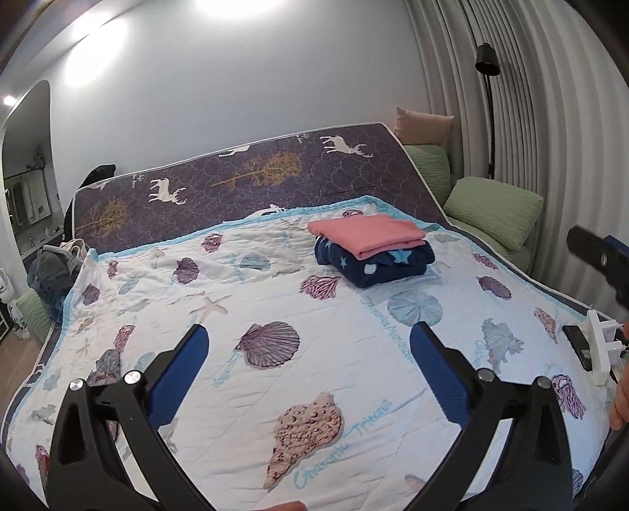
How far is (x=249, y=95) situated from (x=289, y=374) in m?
1.39

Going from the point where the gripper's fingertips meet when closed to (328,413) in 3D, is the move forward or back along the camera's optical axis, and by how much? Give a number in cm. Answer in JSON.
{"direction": "forward", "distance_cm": 12.4}

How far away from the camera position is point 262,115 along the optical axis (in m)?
1.19

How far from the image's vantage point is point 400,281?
0.51 metres

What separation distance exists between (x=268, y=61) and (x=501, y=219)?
1.47m

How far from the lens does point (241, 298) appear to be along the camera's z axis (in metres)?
0.54

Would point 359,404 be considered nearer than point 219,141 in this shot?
Yes

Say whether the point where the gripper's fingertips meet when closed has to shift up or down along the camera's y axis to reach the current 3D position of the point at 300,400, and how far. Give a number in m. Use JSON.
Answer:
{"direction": "down", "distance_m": 0.158}

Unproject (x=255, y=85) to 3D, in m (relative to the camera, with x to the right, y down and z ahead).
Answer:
(-0.323, -0.980, 1.109)

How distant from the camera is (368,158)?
1.14 m

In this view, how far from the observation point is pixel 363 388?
11.11 inches

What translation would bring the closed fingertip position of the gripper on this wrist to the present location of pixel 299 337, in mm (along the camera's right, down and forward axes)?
(-20, 104, 267)

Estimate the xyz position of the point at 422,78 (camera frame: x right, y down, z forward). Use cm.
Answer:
(77.3, -124.2, 120.9)

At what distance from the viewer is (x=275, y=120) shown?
3.987 ft

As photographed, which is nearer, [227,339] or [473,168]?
[227,339]

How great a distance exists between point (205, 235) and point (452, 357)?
37.90 inches

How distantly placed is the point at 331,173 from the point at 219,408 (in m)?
1.06

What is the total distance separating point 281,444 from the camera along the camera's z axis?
222 mm

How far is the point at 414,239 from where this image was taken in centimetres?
49.6

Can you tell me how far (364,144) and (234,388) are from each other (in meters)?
1.25

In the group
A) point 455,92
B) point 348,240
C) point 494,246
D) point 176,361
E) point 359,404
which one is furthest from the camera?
point 455,92

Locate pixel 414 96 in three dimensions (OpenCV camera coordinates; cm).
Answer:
(69.7, -108.0, 126.3)

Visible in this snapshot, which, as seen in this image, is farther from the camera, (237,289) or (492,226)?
(492,226)

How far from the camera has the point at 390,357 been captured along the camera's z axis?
32.2cm

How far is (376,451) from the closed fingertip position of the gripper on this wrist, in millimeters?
206

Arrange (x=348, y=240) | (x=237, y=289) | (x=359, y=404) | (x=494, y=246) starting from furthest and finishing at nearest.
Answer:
(x=494, y=246)
(x=237, y=289)
(x=348, y=240)
(x=359, y=404)

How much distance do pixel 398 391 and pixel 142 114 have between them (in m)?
1.70
